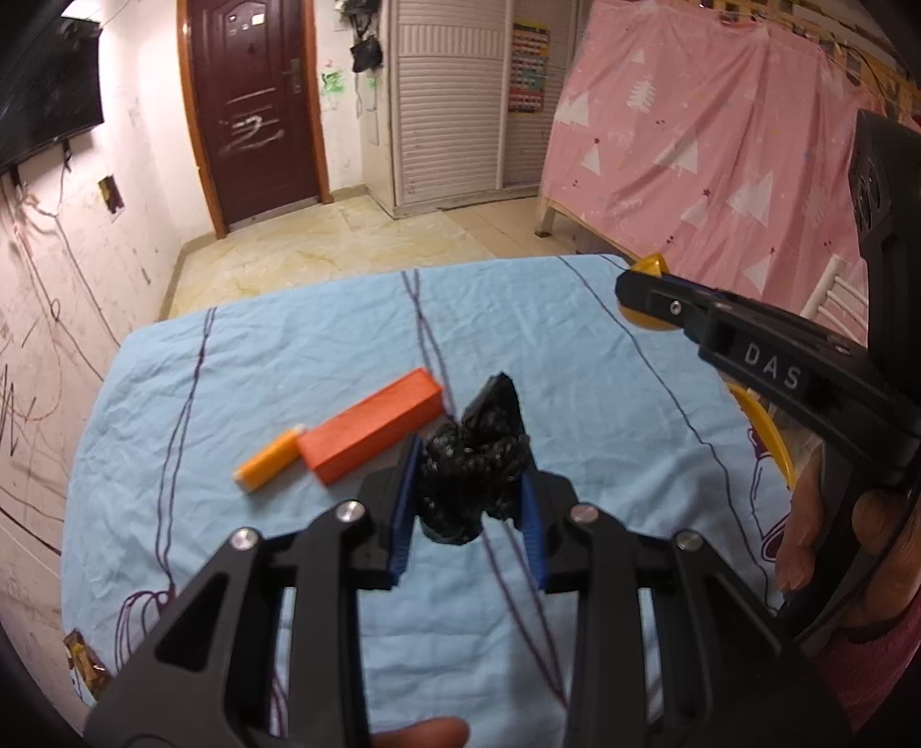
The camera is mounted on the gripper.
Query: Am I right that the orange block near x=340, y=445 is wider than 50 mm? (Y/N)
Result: N
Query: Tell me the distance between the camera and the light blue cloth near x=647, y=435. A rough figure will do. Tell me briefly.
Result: Close to 219 mm.
